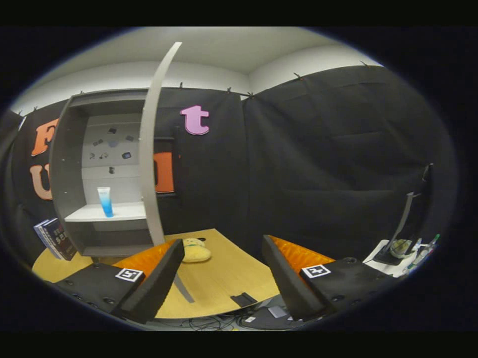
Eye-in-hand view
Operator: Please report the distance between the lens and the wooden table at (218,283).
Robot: 0.477m
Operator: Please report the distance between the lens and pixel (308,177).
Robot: 0.983m
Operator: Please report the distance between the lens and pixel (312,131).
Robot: 0.946m
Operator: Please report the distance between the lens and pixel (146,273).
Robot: 0.075m
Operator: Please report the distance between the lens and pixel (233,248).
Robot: 0.798m
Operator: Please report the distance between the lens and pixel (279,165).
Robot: 1.130m
